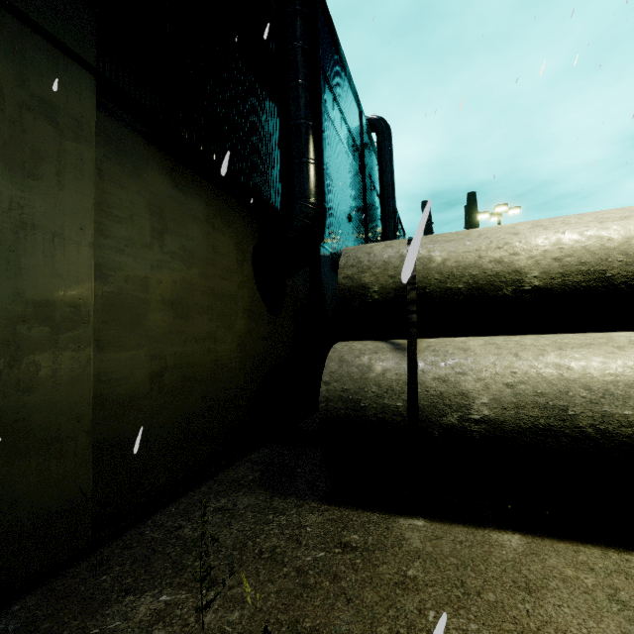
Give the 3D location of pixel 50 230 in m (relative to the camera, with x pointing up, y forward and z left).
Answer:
(0.83, 3.02, 2.54)

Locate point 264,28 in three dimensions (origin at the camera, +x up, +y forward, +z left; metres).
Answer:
(7.16, 7.86, 1.31)

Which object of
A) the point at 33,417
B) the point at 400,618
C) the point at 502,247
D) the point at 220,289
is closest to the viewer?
the point at 400,618

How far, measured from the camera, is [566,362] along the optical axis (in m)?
3.40

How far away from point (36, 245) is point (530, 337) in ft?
17.9

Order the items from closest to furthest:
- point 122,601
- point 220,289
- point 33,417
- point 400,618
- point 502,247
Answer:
1. point 400,618
2. point 122,601
3. point 33,417
4. point 502,247
5. point 220,289

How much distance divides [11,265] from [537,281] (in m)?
5.66

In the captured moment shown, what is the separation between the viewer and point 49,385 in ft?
9.64

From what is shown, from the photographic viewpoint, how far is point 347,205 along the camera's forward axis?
14523 mm

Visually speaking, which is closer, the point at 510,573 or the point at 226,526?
the point at 510,573

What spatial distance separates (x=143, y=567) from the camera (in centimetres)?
292

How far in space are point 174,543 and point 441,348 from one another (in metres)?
3.70

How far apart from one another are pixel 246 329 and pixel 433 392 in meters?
3.92

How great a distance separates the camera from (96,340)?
3.58 metres

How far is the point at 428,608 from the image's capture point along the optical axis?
7.75 ft

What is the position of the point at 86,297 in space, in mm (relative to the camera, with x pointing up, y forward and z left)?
(201, 3301, 2398)

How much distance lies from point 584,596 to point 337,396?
2644 millimetres

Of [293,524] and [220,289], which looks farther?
[220,289]

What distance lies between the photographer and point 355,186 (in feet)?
53.4

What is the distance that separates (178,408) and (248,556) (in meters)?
2.31

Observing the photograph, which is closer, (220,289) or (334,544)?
(334,544)

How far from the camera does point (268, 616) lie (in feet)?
7.70

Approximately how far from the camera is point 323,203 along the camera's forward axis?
6586mm
